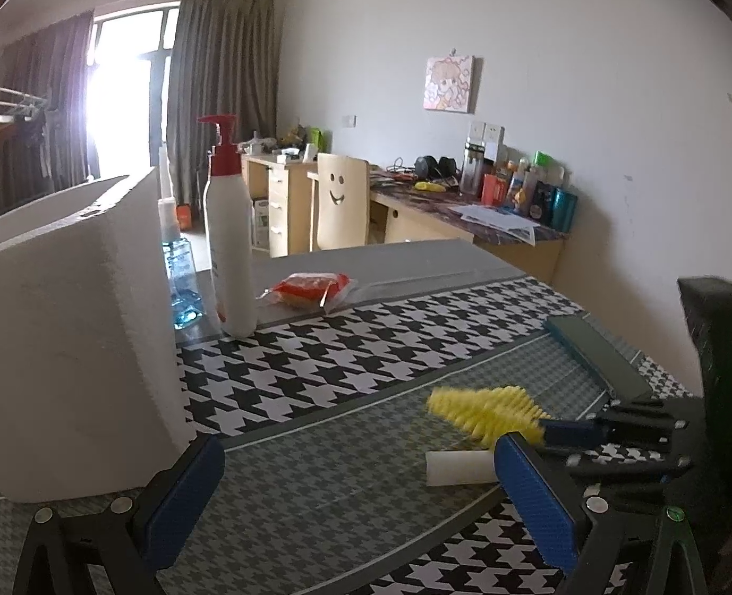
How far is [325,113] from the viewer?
90.42 inches

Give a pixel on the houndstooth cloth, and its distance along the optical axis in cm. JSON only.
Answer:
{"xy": [335, 358], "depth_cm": 28.2}

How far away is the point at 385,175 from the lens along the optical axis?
4.403 feet

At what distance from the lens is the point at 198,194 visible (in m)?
2.997

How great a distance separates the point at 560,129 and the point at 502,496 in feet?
4.102

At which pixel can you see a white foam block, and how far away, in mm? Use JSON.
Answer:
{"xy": [457, 467], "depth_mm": 183}

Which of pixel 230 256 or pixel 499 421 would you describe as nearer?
pixel 499 421

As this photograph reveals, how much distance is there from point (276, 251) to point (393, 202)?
1291mm

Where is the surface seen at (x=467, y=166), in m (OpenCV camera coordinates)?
(0.386, -0.510, 1.142)

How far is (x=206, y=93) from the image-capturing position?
266.4 cm

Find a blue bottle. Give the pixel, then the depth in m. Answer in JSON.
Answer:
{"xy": [181, 283], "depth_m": 0.283}

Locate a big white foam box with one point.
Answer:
(53, 331)

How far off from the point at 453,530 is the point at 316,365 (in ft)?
0.564

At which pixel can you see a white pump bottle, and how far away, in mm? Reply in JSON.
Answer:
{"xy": [229, 246], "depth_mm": 249}

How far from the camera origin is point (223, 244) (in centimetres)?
24.7

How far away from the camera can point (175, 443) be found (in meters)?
0.145

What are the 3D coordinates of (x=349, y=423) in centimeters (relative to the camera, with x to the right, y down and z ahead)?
(-1.2, 8.9, 21.9)

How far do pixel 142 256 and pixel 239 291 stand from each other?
128 mm

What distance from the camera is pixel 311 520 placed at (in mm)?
151

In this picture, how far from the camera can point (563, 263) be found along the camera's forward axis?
3.479ft

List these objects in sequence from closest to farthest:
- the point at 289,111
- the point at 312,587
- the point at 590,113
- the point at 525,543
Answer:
1. the point at 312,587
2. the point at 525,543
3. the point at 590,113
4. the point at 289,111

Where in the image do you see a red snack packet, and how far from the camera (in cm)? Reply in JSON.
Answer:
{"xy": [311, 289], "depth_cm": 34.0}

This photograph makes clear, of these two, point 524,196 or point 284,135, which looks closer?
point 524,196
